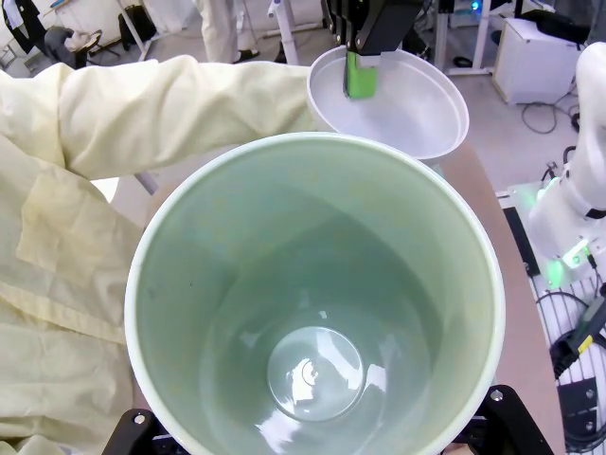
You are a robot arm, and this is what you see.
The surface at (x=166, y=79) or the surface at (x=383, y=35), which one's closer? Answer: the surface at (x=383, y=35)
Depth check: is the surface at (x=239, y=128) in front of the surface at (x=469, y=84) from the camera's point of view? Answer yes or no. Answer: yes
From this vantage point, how far off is the surface at (x=522, y=219)? Answer: 23.6 inches
Checking: how far is the surface at (x=505, y=171) from my camera right now? Answer: 61.8 inches
